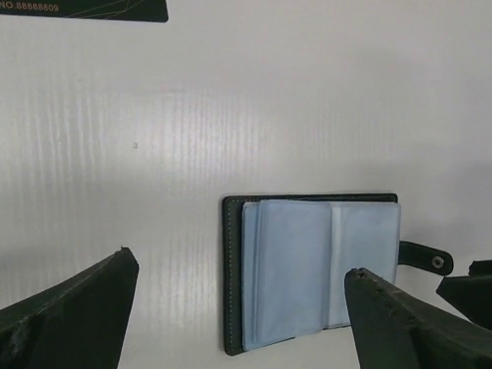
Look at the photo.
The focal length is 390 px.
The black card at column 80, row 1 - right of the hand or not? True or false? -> False
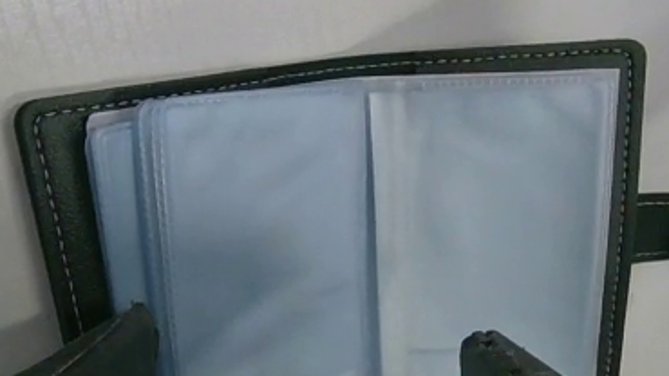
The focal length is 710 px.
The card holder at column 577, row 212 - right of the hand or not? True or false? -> True
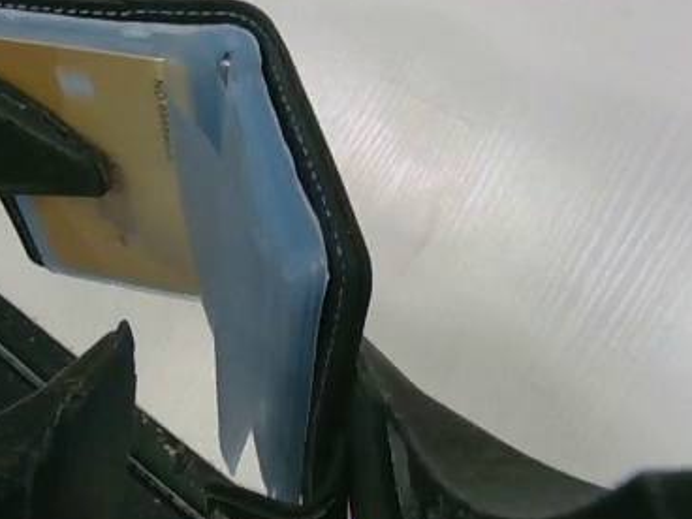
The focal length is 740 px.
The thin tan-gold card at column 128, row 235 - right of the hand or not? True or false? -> False
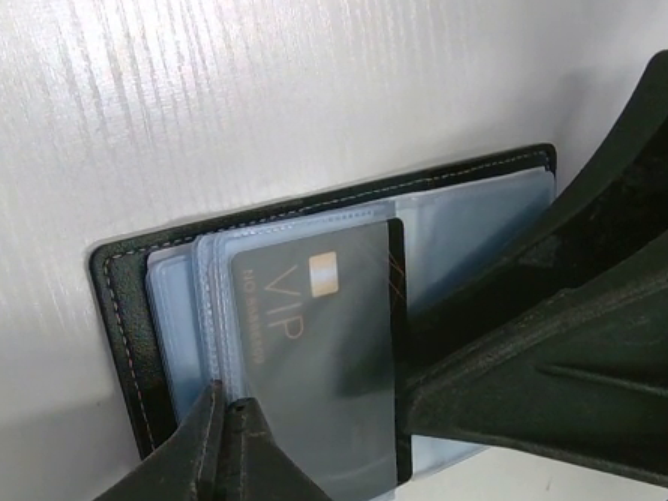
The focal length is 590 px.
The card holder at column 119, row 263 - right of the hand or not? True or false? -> False
